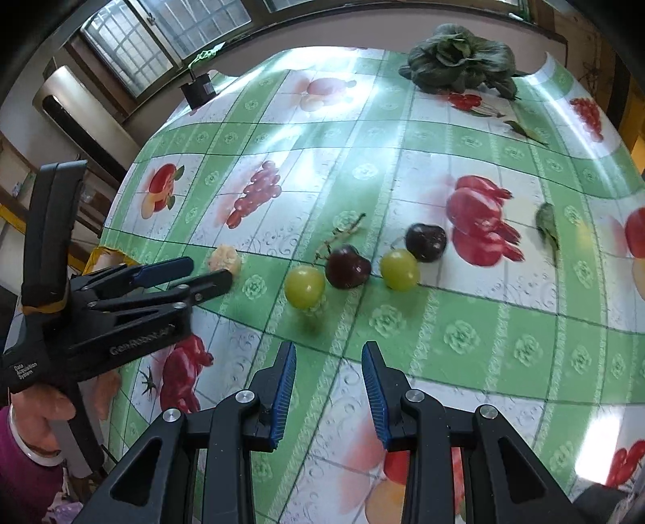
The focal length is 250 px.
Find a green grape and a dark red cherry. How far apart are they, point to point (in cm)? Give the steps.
Green grape: at (304, 287), depth ≈ 15.5 cm
Dark red cherry: at (348, 267), depth ≈ 15.1 cm
Offset across the image ≈ 2.9 cm
Depth offset = 15.5 - 15.1 = 0.4 cm
Total distance = sqrt(offset across the image^2 + depth offset^2) = sqrt(2.9^2 + 0.4^2) = 2.9 cm
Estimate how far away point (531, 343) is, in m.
0.115
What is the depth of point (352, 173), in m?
0.208
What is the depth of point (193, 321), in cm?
20.0
